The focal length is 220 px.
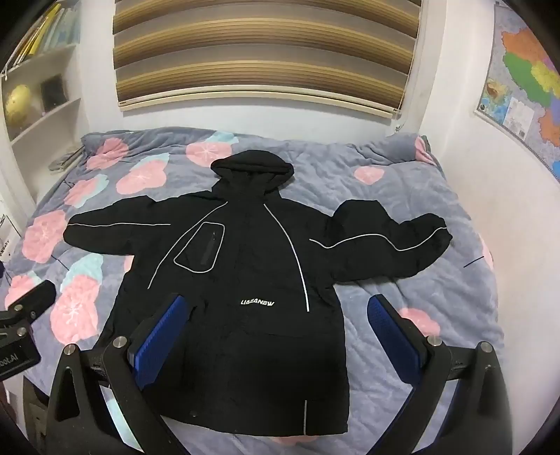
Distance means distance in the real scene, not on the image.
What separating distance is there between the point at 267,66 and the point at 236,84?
0.499 ft

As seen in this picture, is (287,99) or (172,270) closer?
(172,270)

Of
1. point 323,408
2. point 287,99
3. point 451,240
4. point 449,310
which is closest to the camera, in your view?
point 323,408

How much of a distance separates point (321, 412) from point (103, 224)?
2.535 feet

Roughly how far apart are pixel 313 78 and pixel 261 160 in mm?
432

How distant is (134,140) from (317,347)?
1166 millimetres

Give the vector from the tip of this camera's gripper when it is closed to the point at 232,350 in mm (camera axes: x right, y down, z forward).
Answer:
(-91, 188, 234)

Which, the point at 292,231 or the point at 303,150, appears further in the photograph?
the point at 303,150

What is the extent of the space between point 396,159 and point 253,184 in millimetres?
592

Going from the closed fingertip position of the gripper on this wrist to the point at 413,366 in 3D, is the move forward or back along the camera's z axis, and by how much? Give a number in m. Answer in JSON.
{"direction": "back", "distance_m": 0.069}

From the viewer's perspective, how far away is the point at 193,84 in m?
0.717

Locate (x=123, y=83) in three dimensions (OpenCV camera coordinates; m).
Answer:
(-0.761, -0.728, 0.643)

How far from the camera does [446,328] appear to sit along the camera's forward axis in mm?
363

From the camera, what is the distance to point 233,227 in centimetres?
59.2

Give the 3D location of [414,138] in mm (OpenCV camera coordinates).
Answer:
(545, -382, 677)

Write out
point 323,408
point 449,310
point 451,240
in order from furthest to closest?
point 451,240
point 449,310
point 323,408

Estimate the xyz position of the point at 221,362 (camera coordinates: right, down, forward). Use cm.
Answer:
(-10.8, 24.3, 34.3)

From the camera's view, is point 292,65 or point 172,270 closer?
point 172,270

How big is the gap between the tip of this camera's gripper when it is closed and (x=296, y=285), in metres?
0.365

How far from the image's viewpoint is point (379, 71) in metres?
0.661

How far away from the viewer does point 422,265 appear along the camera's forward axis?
18.55 inches

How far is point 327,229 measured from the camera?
0.595m

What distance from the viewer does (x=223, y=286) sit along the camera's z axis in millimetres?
465

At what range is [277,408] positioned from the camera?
0.284 meters

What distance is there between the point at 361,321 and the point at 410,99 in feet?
3.116

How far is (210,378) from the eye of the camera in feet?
1.036

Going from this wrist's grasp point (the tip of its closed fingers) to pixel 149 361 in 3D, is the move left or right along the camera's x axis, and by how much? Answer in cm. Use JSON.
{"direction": "left", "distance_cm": 5.4}
